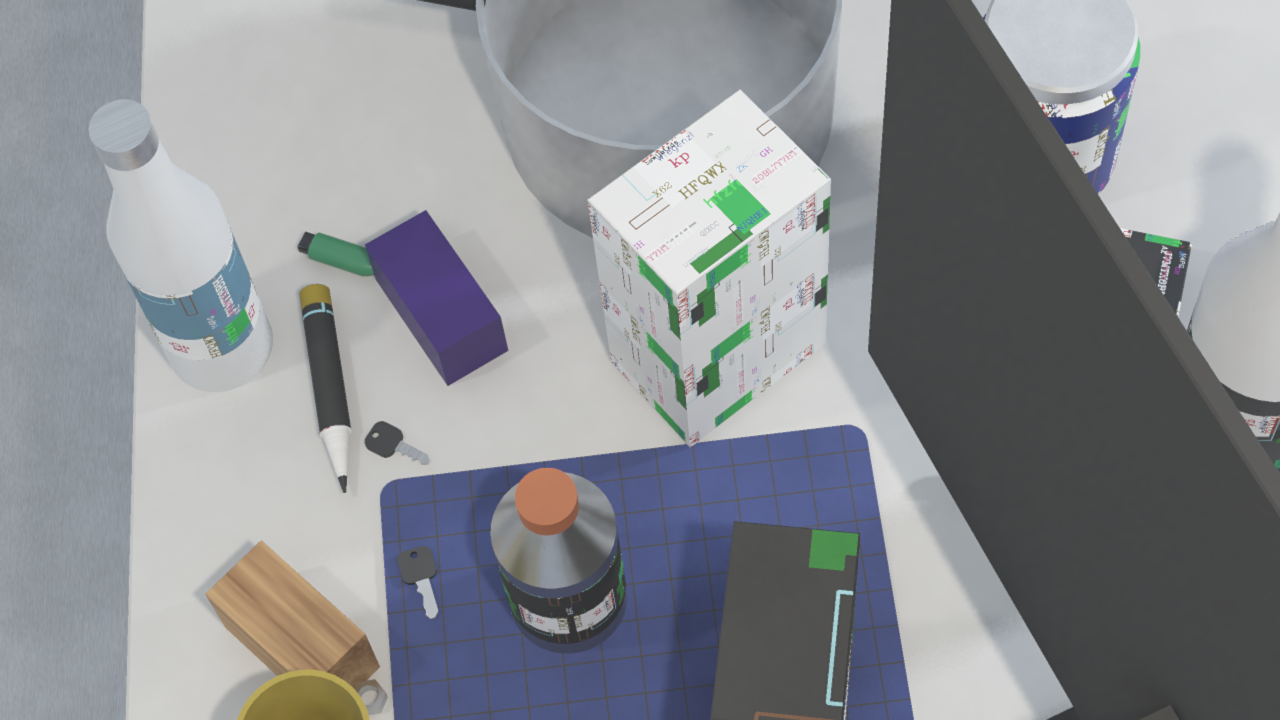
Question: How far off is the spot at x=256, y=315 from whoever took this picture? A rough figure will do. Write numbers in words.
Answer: four feet

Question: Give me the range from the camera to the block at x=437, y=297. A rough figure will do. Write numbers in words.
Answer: four feet

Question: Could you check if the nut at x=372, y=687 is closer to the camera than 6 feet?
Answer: yes

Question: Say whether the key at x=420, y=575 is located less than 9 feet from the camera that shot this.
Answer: yes

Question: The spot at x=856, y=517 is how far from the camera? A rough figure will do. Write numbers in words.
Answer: four feet

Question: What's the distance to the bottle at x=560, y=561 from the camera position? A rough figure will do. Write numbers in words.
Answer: four feet

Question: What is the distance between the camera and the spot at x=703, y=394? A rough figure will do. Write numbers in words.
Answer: four feet

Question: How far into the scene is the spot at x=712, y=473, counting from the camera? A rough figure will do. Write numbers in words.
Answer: four feet

